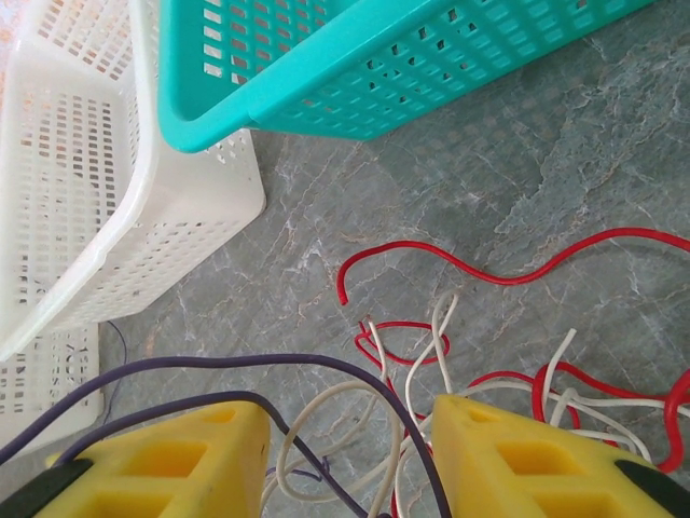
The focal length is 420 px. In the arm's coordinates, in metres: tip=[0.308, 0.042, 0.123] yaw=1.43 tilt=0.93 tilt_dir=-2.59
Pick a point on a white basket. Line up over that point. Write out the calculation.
White basket: pixel (92, 264)
Where the gripper would land: (521, 382)
Gap right in the picture: about -0.169 m
Gap up in the picture: about 0.055 m
Picture right, in the arm's axes = (cos(yaw), sin(yaw)) = (cos(1.43), sin(1.43)) = (0.140, 0.990)
Picture up, in the arm's axes = (-sin(yaw), cos(yaw)) = (-0.990, 0.140)
Move = gap right * picture right + gap up * picture up = -0.169 * (0.140, 0.990) + 0.055 * (-0.990, 0.140) = (-0.078, -0.160) m
Goal = tip + move = (0.308, 0.042) + (-0.078, -0.160) = (0.230, -0.118) m
Length of the move = sqrt((-0.078)^2 + (-0.160)^2) = 0.178 m
Lined up already (within 0.02 m)? 0.178 >= 0.02, so no
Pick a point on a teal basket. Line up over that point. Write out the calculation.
Teal basket: pixel (346, 69)
Where the gripper would land: (521, 382)
Gap right in the picture: about -0.007 m
Gap up in the picture: about 0.094 m
Picture right, in the arm's axes = (cos(yaw), sin(yaw)) = (cos(1.43), sin(1.43)) = (0.140, 0.990)
Picture up, in the arm's axes = (-sin(yaw), cos(yaw)) = (-0.990, 0.140)
Move = gap right * picture right + gap up * picture up = -0.007 * (0.140, 0.990) + 0.094 * (-0.990, 0.140) = (-0.094, 0.006) m
Goal = tip + move = (0.308, 0.042) + (-0.094, 0.006) = (0.214, 0.048) m
Length of the move = sqrt((-0.094)^2 + 0.006^2) = 0.094 m
Lined up already (within 0.02 m)? 0.094 >= 0.02, so no
